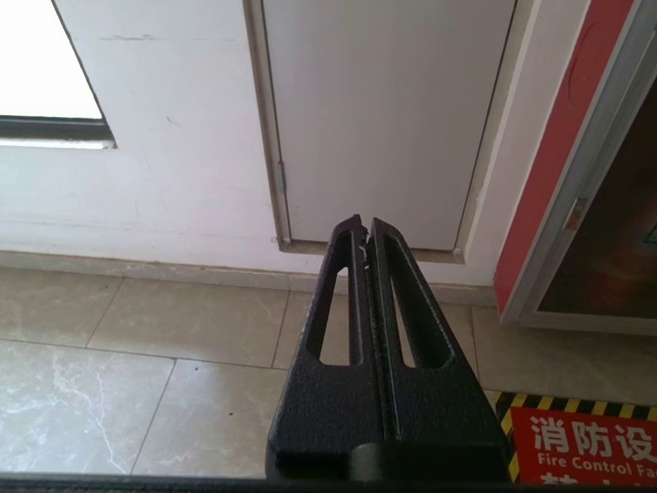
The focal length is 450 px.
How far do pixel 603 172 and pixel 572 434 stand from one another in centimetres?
71.6

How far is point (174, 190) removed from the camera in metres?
1.27

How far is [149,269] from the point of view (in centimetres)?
152.4

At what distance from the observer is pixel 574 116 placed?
2.777 feet

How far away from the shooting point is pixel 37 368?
1343 mm

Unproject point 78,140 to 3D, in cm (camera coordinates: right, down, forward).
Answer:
(-68.1, -29.0, 120.6)

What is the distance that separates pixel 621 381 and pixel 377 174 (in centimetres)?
90.9

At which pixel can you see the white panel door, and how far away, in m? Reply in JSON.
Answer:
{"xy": [387, 116], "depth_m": 1.068}

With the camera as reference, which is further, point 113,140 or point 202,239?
point 202,239

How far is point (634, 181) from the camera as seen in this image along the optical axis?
33.99 inches

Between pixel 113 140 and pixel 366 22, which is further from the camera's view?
pixel 113 140

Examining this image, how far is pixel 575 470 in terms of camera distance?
3.601 ft

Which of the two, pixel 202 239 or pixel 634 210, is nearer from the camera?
pixel 634 210

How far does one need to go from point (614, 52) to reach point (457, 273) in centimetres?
77.6

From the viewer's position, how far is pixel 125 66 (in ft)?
3.33

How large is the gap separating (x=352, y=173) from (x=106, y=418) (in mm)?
962

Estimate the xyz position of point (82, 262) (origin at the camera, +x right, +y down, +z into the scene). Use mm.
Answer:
(-861, 55, 1550)

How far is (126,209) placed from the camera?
4.420 feet

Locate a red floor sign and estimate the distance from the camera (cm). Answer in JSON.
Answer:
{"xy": [625, 445], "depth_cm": 113.5}
